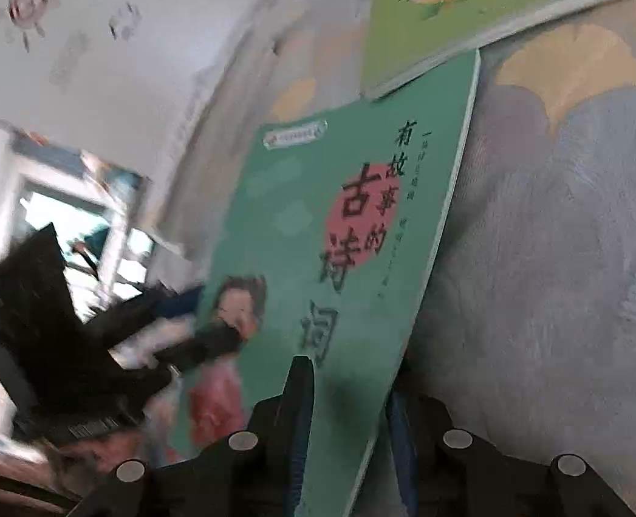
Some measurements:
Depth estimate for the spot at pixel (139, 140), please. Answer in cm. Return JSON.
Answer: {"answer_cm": 145.0}
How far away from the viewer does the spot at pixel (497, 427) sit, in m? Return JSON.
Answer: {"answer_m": 0.090}
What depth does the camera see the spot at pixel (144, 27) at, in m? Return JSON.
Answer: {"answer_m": 1.289}
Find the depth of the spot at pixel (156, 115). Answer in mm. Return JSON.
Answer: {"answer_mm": 1447}
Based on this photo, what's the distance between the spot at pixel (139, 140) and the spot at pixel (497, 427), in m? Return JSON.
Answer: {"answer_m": 1.690}
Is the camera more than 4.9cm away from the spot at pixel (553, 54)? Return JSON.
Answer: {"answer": true}
